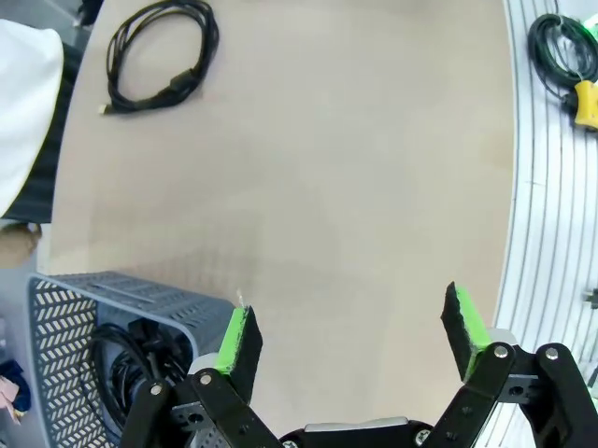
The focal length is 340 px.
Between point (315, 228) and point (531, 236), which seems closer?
point (315, 228)

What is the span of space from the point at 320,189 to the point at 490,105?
21.8 centimetres

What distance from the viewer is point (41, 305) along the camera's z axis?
29.3 centimetres

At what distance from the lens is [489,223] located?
324 millimetres

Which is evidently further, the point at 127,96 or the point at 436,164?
the point at 127,96

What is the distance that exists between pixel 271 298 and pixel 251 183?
126 millimetres

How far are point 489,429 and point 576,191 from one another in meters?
0.434

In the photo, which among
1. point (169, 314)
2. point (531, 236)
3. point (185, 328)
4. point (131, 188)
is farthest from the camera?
point (531, 236)

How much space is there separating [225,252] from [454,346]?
0.289 meters

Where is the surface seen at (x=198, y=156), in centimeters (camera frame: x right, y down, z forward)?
(-11.6, -8.3, 37.1)

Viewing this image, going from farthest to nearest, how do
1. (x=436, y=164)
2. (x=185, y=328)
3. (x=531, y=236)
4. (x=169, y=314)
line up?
(x=531, y=236)
(x=436, y=164)
(x=169, y=314)
(x=185, y=328)

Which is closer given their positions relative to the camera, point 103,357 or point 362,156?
point 362,156

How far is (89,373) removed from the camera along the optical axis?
373 millimetres

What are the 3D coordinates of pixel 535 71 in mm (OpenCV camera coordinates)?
(399, -268, 430)

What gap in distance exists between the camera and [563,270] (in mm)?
434

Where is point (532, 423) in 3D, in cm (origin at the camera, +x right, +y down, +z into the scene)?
(7.7, 6.4, 8.0)

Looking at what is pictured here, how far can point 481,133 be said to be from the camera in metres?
0.324

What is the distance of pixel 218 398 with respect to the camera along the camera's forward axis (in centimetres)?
8.8

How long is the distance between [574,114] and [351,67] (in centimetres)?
41.9

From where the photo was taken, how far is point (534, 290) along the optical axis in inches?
17.40

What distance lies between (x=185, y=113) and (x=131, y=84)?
0.106m

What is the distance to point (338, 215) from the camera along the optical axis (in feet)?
1.141

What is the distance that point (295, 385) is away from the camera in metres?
0.356
